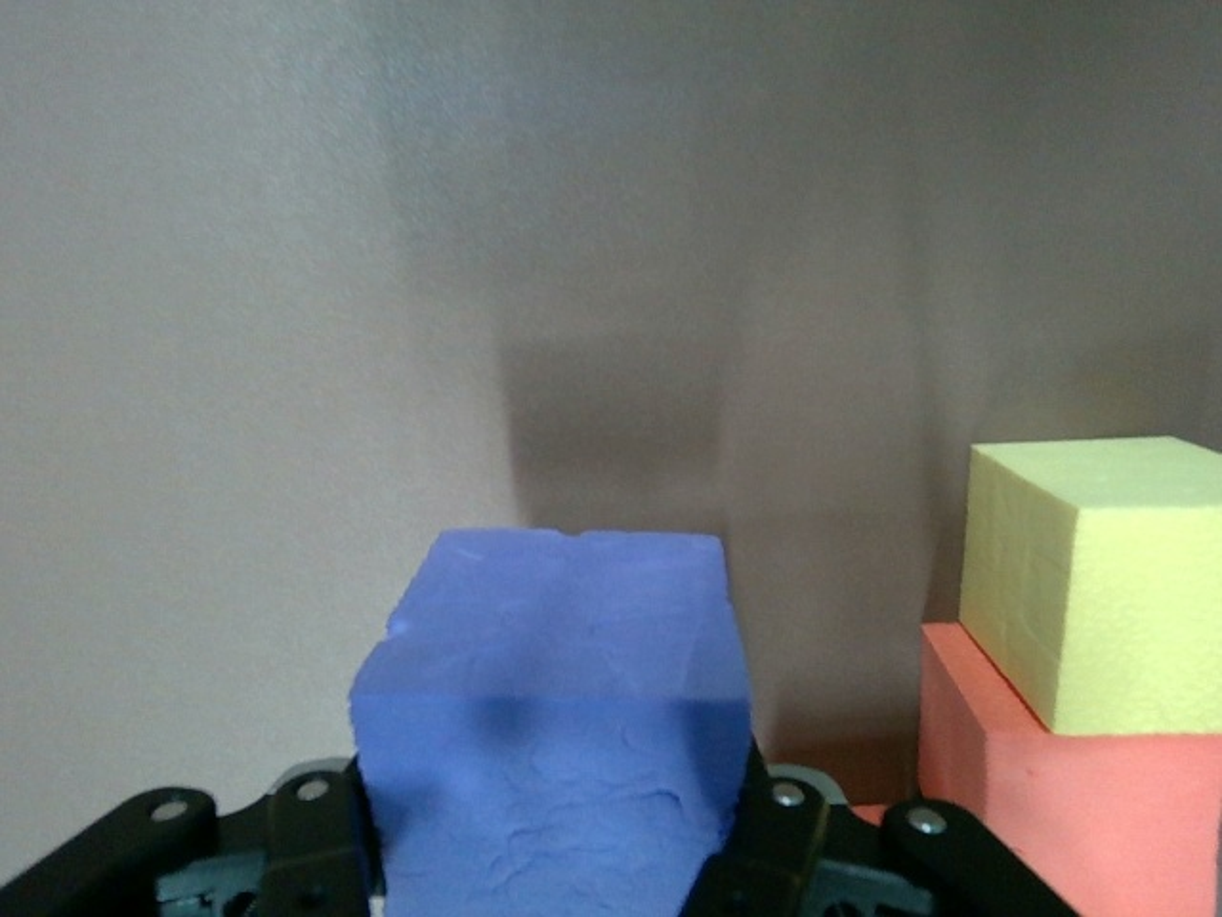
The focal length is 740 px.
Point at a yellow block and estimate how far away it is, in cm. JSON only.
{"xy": [1093, 558], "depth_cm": 17.1}
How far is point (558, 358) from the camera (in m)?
0.214
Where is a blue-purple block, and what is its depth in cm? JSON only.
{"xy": [554, 696], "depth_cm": 10.5}
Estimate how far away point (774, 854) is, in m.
0.094
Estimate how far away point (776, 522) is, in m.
0.232
